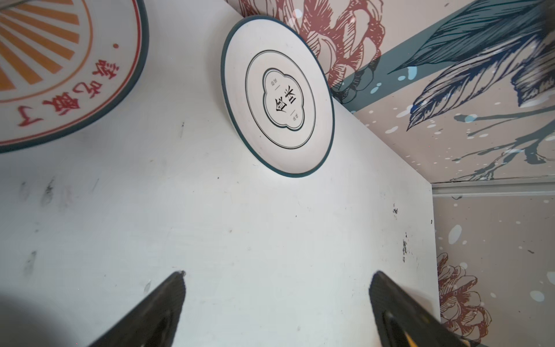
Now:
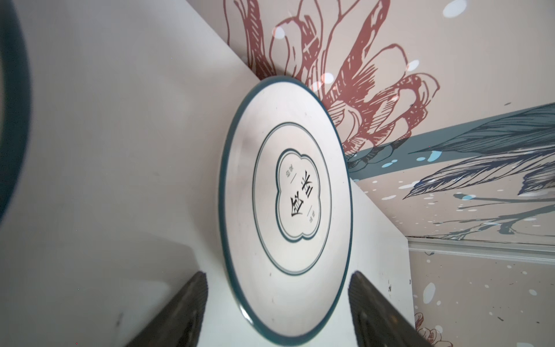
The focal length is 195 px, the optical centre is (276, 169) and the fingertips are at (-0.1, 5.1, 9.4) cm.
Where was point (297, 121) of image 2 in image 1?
[279, 49]
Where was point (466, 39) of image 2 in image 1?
out of view
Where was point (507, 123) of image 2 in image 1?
[458, 24]
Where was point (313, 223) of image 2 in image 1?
[297, 122]
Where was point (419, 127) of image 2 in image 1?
[384, 44]
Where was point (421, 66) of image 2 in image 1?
out of view
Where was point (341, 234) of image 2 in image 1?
[323, 136]
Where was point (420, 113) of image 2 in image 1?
[379, 29]
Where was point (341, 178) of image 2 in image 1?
[324, 97]
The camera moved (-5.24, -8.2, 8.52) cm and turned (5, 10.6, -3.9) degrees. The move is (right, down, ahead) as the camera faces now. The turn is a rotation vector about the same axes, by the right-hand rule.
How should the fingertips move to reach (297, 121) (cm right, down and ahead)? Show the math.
Same point in image 1: (279, 49)
Lens distortion: small, but non-square pixels can throw off triangulation
Depth ~ 17.4 cm
Right of the camera ~ 1.9 cm
Down from the camera ~ -4.0 cm
Offset = (right, down, depth) - fingertips = (1.9, -4.0, 17.4) - (-0.1, 5.1, 9.4) = (2.0, -9.1, 8.0) cm
Between the fingers? no
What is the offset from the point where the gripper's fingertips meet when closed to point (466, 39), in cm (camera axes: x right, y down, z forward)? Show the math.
Same point in image 1: out of view, so can't triangulate
Depth ~ 13.1 cm
Right of the camera ~ 12.8 cm
Down from the camera ~ -8.1 cm
Offset = (right, down, depth) - fingertips = (12.8, -8.1, 13.1) - (-0.1, 5.1, 9.4) = (12.9, -13.2, 3.7) cm
Between the fingers? no
